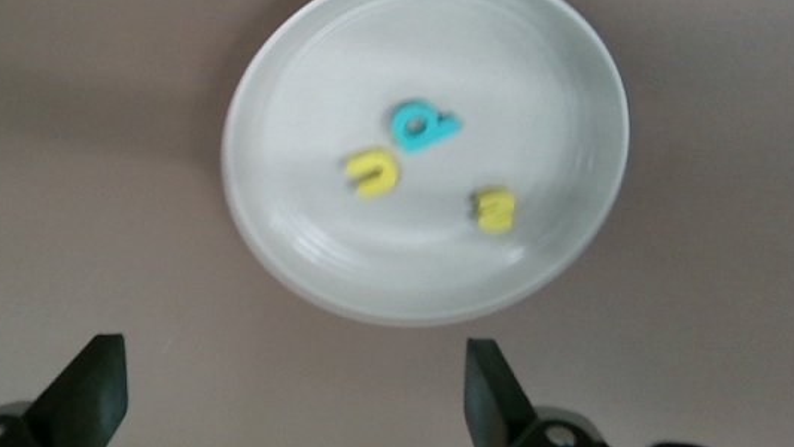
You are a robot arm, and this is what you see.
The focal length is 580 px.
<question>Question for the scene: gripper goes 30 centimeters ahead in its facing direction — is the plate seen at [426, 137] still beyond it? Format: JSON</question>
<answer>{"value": false}</answer>
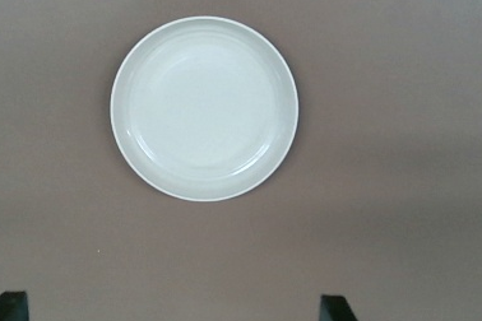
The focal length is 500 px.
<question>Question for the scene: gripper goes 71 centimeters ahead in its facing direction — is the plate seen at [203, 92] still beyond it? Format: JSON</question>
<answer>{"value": false}</answer>
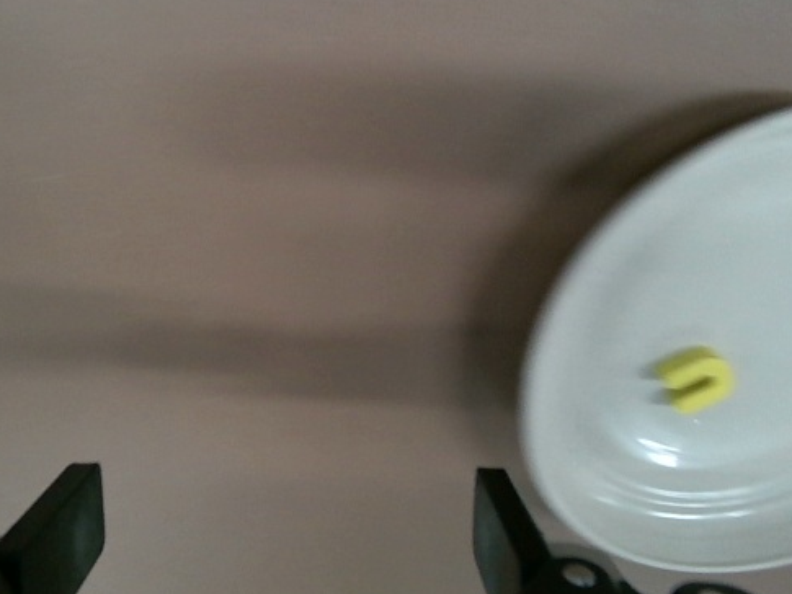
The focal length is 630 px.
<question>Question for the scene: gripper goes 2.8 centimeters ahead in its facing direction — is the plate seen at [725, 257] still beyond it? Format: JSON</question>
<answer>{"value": true}</answer>
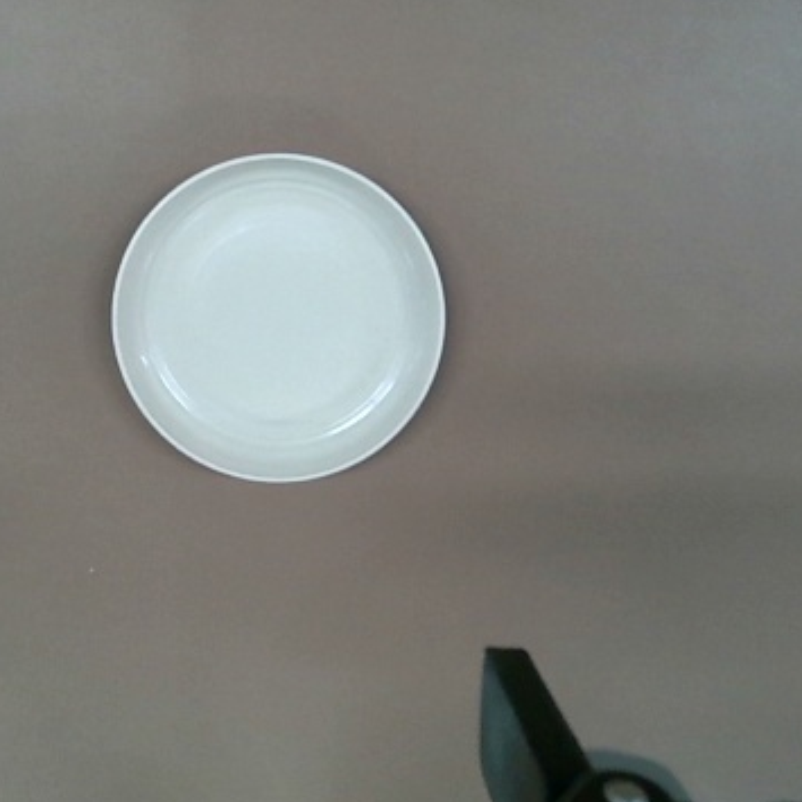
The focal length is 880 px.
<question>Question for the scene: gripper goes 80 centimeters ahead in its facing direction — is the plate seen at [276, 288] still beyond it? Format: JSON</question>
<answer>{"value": false}</answer>
